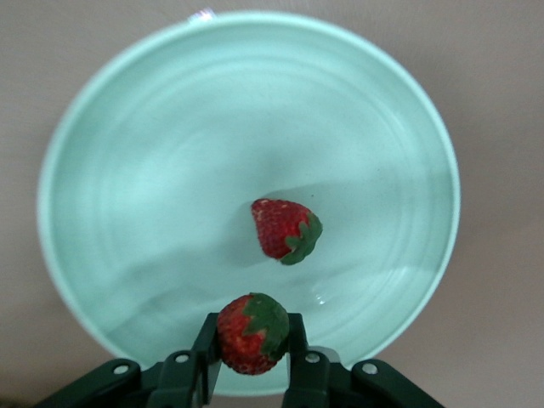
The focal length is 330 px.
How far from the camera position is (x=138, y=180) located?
160 mm

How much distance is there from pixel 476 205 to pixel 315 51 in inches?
5.28

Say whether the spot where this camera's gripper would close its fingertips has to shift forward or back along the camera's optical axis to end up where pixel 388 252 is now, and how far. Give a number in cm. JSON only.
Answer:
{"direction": "forward", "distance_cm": 2.6}

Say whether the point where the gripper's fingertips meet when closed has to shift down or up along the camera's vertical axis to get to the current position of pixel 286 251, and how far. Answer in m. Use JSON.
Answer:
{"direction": "up", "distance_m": 0.042}

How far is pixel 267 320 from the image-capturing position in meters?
0.137

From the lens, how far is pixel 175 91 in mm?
147

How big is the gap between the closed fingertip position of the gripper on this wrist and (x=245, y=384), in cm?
5.5

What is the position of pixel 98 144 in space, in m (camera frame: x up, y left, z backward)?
(0.029, 0.079, -0.147)

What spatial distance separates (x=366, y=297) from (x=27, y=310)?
0.200 m

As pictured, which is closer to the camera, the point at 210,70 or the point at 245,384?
the point at 210,70

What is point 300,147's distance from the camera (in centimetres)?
16.7

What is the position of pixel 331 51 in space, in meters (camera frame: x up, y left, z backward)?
(0.068, -0.024, -0.142)

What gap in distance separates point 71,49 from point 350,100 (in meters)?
0.130

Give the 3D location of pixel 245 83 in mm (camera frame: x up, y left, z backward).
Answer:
(57, 14, -152)

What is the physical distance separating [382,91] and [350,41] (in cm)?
2.7

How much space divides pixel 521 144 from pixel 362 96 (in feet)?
0.341

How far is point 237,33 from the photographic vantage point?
13.7cm

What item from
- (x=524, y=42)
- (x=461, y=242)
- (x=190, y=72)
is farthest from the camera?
(x=461, y=242)

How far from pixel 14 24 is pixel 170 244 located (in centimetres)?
11.9

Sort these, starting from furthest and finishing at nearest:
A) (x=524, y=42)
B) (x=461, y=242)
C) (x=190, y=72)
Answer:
1. (x=461, y=242)
2. (x=524, y=42)
3. (x=190, y=72)

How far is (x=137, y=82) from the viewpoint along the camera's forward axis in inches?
5.49

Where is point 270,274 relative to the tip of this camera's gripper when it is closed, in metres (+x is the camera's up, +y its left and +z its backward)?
(0.024, -0.008, -0.025)

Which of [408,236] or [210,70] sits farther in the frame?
[408,236]

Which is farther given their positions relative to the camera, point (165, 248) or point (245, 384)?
point (245, 384)

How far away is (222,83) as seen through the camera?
0.150 m

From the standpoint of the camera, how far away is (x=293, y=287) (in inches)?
7.62

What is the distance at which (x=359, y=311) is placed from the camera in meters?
0.200
